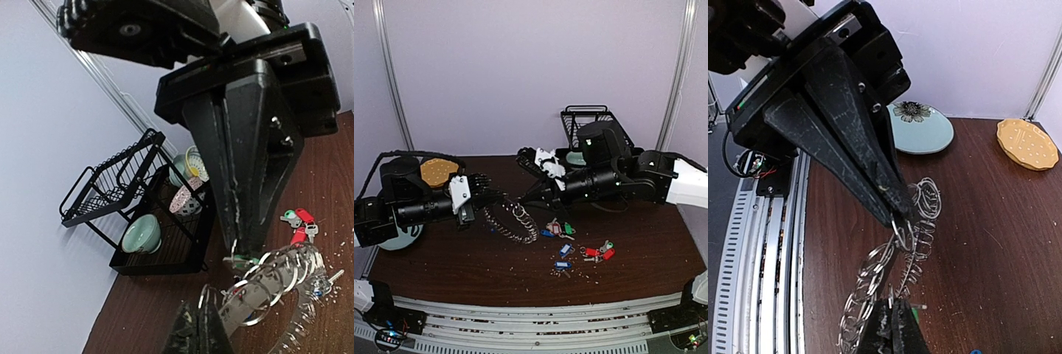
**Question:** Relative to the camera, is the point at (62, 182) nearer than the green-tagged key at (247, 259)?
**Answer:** No

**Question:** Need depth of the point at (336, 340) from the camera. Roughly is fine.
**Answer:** 24 cm

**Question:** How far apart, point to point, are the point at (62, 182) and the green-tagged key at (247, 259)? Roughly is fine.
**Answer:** 66 cm

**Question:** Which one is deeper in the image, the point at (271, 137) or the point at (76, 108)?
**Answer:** The point at (76, 108)

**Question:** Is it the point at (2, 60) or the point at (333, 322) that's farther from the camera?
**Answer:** The point at (2, 60)

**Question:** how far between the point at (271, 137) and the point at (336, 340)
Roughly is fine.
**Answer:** 32 cm

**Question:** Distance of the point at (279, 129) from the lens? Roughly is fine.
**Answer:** 11 cm

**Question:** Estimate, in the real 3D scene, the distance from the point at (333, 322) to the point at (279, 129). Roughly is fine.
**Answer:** 33 cm

